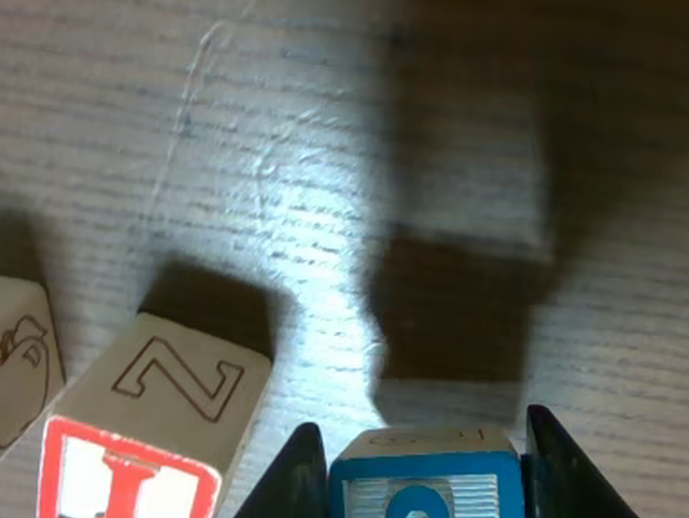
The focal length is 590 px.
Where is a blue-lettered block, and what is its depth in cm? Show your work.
Position in the image: (426, 499)
Edge pixels: (330, 504), (523, 504)
Apparent size = 523 - 330 = 193 px
Physical size ≈ 2.8 cm
Depth = focal length * physical size / apparent size = 590 * 2.8 / 193 = 8.6 cm
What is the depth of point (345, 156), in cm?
9.9
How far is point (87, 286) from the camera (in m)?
0.115
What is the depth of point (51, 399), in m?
0.124
